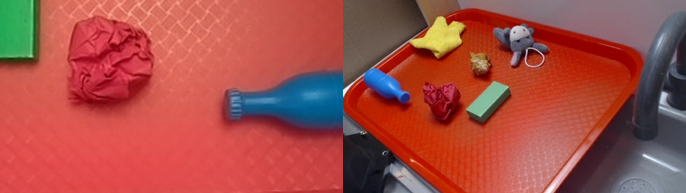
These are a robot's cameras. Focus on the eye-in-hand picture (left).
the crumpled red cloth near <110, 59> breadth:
4.9 centimetres
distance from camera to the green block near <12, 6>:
28.4 centimetres
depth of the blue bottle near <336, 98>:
26.2 centimetres
